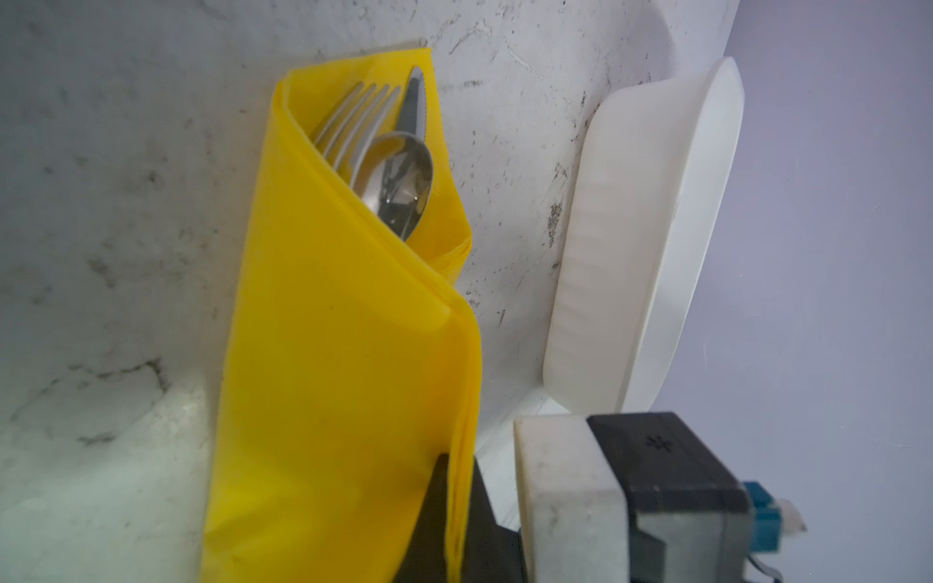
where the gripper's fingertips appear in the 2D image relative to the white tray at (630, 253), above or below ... below
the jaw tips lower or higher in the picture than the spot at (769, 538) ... higher
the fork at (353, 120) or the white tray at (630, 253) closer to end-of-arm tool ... fork
